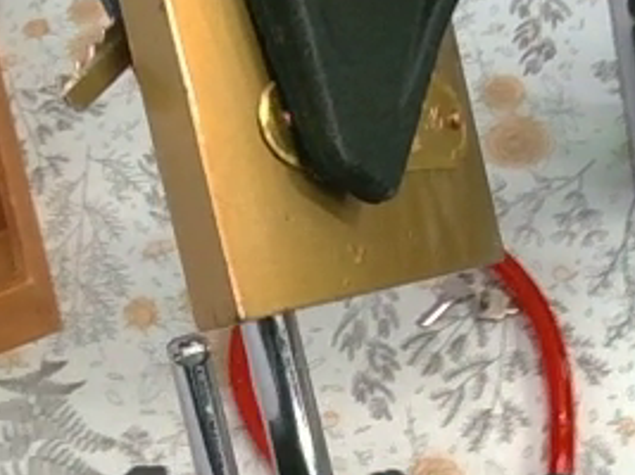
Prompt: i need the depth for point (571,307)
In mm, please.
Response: 544 mm, roughly.

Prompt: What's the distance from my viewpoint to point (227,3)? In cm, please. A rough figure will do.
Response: Point (227,3) sits about 14 cm away.

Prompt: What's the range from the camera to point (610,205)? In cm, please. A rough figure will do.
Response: Somewhere near 58 cm.

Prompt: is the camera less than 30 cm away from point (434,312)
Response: No.

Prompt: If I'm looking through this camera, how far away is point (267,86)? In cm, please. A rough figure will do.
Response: About 14 cm.

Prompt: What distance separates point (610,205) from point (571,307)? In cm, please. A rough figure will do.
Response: The distance is about 7 cm.

